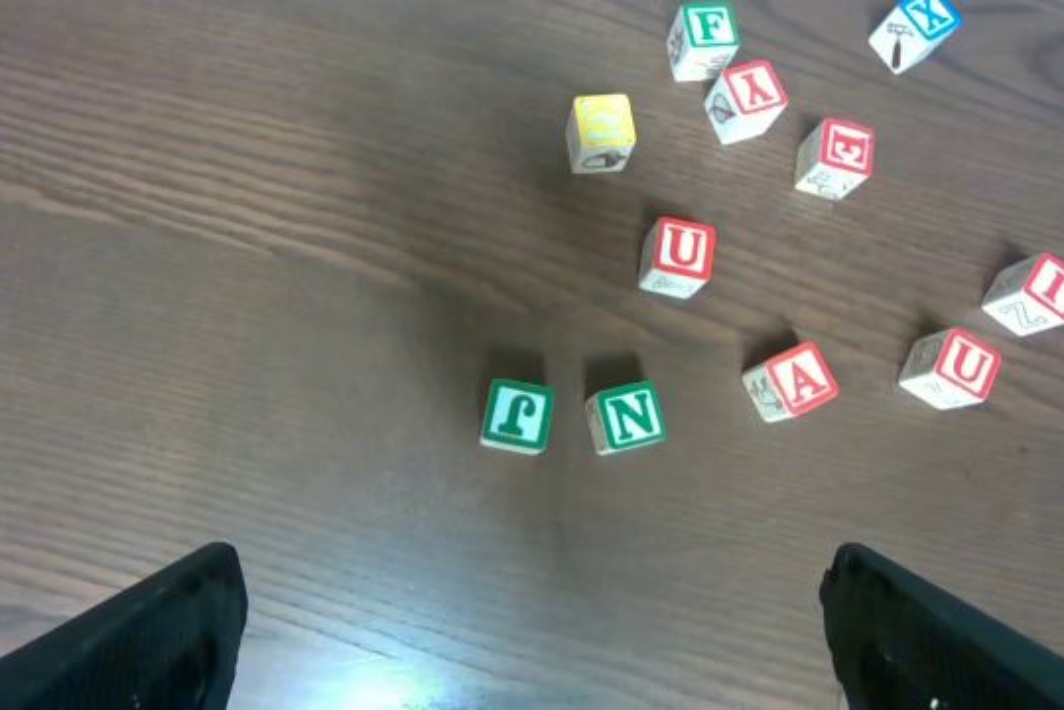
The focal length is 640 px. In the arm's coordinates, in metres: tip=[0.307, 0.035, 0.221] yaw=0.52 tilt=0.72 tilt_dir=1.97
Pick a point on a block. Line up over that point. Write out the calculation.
Block: pixel (1033, 296)
Going straight down, the gripper lands at: (471, 541)
Error right in the picture ≈ 0.299 m
Error up in the picture ≈ 0.131 m
Picture right, in the arm's axes = (cos(yaw), sin(yaw)) = (cos(0.52), sin(0.52)) = (0.868, 0.497)
Picture up, in the arm's axes = (-sin(yaw), cos(yaw)) = (-0.497, 0.868)
Move = error right × picture right + error up × picture up = 0.299 × (0.868, 0.497) + 0.131 × (-0.497, 0.868) = (0.194, 0.262) m
Target = tip + move = (0.307, 0.035) + (0.194, 0.262) = (0.501, 0.297) m
Length of the move = √(0.194² + 0.262²) = 0.326 m
Lined up to begin with (within 0.02 m)? 0.326 ≥ 0.02, so no
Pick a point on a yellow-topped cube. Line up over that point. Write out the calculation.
Yellow-topped cube: pixel (599, 131)
Going straight down, the gripper lands at: (471, 541)
Error right in the picture ≈ 0.060 m
Error up in the picture ≈ 0.214 m
Picture right, in the arm's axes = (cos(yaw), sin(yaw)) = (cos(0.52), sin(0.52)) = (0.868, 0.497)
Picture up, in the arm's axes = (-sin(yaw), cos(yaw)) = (-0.497, 0.868)
Move = error right × picture right + error up × picture up = 0.060 × (0.868, 0.497) + 0.214 × (-0.497, 0.868) = (-0.054, 0.216) m
Target = tip + move = (0.307, 0.035) + (-0.054, 0.216) = (0.253, 0.251) m
Length of the move = √((-0.054)² + 0.216²) = 0.223 m
Lined up to begin with (within 0.02 m)? 0.223 ≥ 0.02, so no
